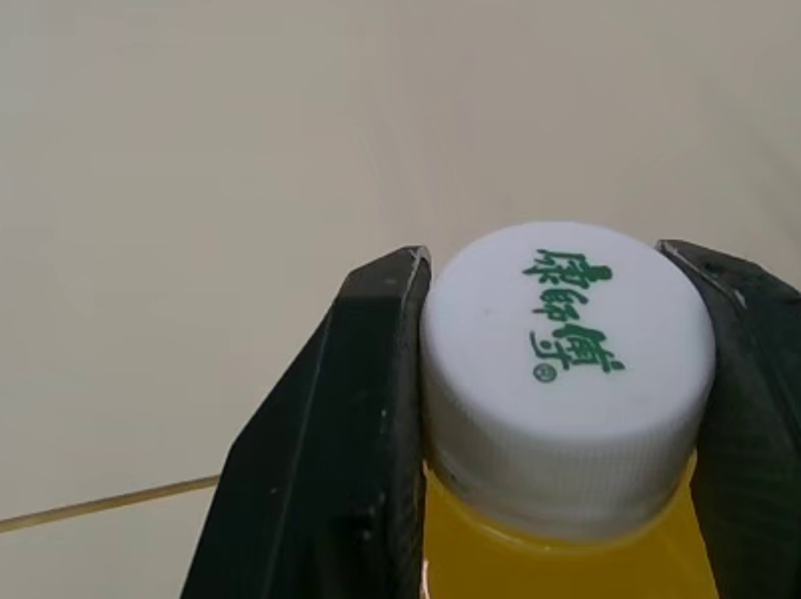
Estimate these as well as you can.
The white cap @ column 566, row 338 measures 2.7 centimeters across.
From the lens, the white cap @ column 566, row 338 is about 7.9 centimeters away.
